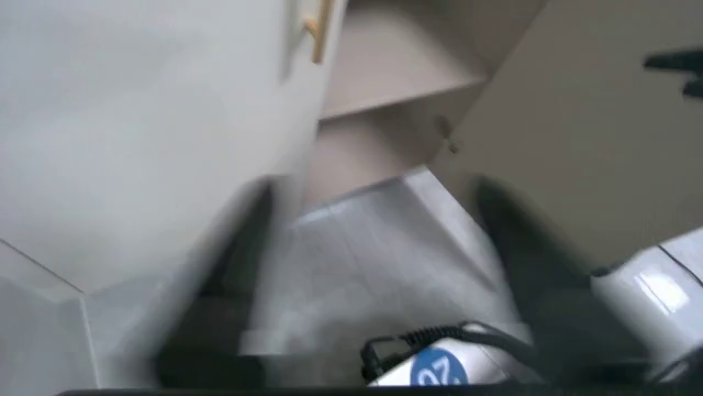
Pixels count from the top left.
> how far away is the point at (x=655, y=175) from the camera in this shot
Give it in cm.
50.3 centimeters.
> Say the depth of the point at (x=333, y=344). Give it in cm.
76.5 centimeters.
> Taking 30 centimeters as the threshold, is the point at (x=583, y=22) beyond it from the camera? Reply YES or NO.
YES.
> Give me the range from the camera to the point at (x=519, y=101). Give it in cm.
64.0 centimeters.
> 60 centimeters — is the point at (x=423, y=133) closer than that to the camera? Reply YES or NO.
NO.
